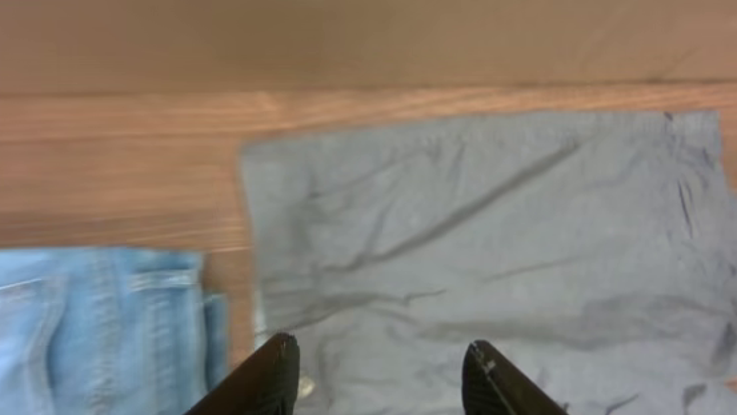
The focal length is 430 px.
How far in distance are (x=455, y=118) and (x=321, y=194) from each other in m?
0.167

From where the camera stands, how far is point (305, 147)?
0.447m

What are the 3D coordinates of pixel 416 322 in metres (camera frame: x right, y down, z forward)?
(0.046, 0.109, 0.410)

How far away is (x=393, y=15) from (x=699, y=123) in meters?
0.397

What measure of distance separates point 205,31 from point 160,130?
0.436 ft

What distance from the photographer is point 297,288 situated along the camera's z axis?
0.411m

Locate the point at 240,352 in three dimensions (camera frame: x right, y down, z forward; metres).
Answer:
(-0.115, 0.130, 0.393)

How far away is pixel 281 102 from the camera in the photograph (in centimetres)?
45.7

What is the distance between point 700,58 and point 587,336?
12.60 inches

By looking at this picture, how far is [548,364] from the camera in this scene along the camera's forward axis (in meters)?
0.409

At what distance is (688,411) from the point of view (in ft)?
1.337

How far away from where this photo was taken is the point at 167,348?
31.7 cm

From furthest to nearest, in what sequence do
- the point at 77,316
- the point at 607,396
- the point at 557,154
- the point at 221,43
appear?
the point at 557,154 → the point at 607,396 → the point at 221,43 → the point at 77,316

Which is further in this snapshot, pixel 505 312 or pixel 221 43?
pixel 505 312

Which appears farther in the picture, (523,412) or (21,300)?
(21,300)

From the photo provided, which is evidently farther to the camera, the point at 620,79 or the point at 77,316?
the point at 620,79

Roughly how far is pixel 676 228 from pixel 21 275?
61.5 centimetres

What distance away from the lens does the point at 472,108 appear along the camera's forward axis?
0.472 m

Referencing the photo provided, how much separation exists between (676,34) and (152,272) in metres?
0.512

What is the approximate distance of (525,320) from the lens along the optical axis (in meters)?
0.418

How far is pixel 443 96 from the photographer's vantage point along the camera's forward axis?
473mm

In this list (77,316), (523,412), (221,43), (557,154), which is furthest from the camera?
(557,154)

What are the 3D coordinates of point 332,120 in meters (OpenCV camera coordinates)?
(-0.038, -0.091, 0.456)
